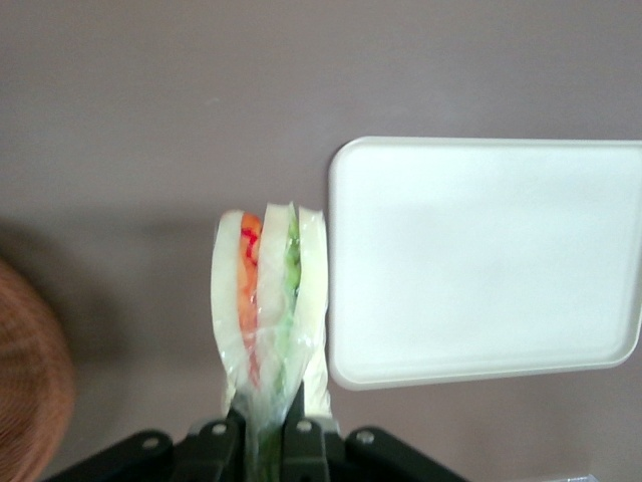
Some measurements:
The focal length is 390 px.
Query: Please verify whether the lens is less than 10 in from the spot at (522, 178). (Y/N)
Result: N
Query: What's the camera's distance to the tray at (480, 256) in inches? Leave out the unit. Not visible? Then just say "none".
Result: 16.8
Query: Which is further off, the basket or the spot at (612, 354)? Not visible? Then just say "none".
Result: spot at (612, 354)
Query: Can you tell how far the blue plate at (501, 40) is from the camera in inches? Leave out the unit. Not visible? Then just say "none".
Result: none
